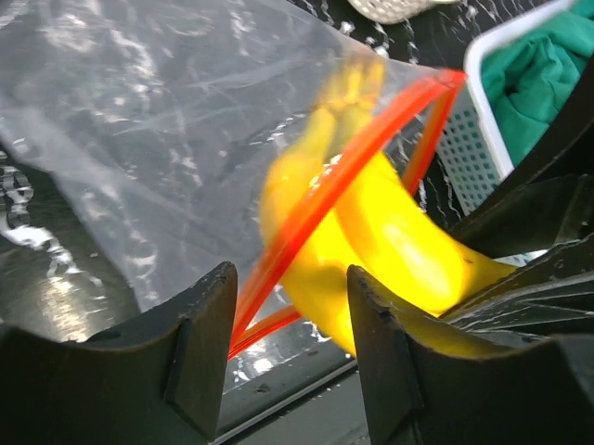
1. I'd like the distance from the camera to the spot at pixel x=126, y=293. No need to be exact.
The depth is 0.28 m.
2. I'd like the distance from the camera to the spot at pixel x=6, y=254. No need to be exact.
The depth is 0.25 m.
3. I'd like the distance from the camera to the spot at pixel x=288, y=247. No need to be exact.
The depth is 0.15 m.
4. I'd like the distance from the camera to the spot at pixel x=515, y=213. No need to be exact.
The depth is 0.16 m.
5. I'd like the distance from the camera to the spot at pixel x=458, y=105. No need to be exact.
The depth is 0.33 m.
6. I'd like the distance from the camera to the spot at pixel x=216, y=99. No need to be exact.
The depth is 0.32 m.
